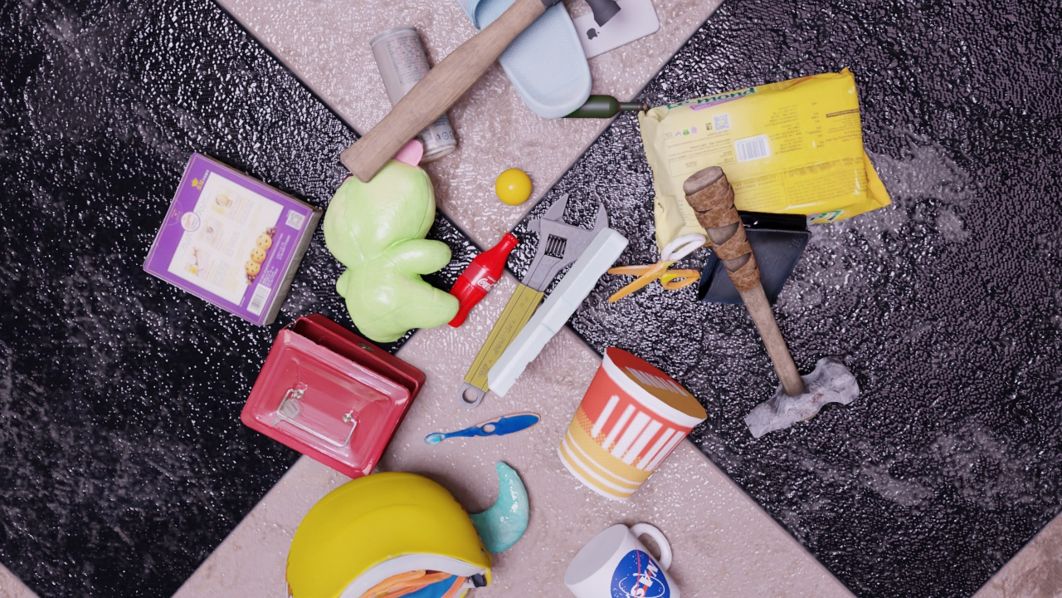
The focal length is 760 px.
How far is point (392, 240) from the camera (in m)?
0.745
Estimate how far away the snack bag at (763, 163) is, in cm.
80.0
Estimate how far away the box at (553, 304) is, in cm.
78.7
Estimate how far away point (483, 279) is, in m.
0.819
